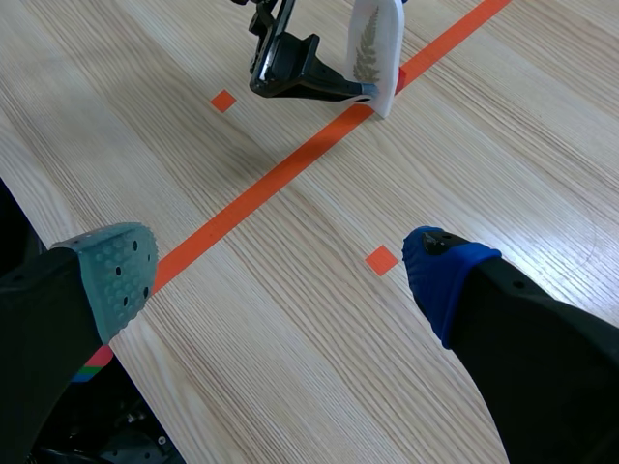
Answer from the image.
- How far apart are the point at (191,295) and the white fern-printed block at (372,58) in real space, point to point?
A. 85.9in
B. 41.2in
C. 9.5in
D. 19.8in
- C
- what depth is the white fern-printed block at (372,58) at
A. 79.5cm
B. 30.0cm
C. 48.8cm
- B
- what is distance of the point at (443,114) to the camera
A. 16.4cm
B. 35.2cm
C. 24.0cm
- B
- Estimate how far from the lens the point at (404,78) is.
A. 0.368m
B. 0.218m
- A
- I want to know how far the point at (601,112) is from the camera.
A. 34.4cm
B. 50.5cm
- A
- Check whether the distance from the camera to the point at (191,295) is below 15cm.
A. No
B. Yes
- A
